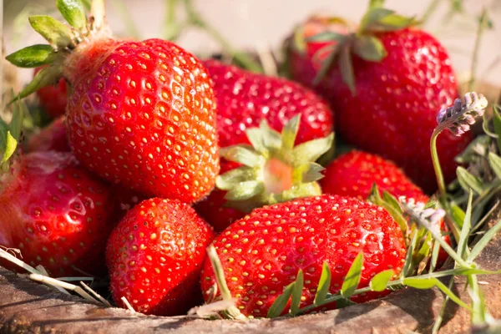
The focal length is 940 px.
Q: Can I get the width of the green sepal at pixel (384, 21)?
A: about 7mm
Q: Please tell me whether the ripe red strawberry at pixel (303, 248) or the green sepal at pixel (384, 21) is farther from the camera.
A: the green sepal
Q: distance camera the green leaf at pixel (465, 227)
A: about 207mm
